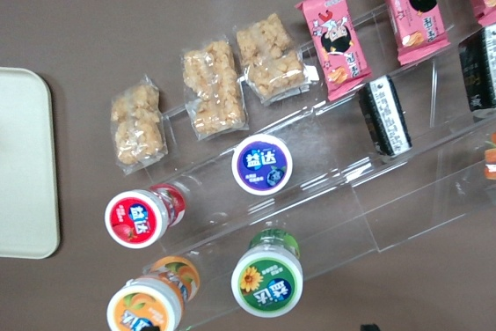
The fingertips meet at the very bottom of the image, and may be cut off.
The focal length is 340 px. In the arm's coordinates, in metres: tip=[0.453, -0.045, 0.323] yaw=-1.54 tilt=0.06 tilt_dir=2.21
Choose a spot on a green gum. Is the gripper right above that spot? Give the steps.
Green gum: pixel (268, 280)
Going straight down, the gripper lands at: (279, 260)
Error right in the image ≈ -0.008 m
Error up in the image ≈ -0.015 m
Image right, in the arm's axes = (cos(yaw), sin(yaw)) = (cos(-1.54), sin(-1.54)) = (0.031, -1.000)
Image up, in the arm's axes = (-sin(yaw), cos(yaw)) = (1.000, 0.031)
Move = error right × image right + error up × image up = -0.008 × (0.031, -1.000) + (-0.015) × (1.000, 0.031) = (-0.015, 0.008) m
Target = tip + move = (0.453, -0.045) + (-0.015, 0.008) = (0.438, -0.037) m
Distance to move = √((-0.015)² + 0.008²) = 0.017 m
Lined up (within 0.02 m)? 0.017 < 0.02, so yes
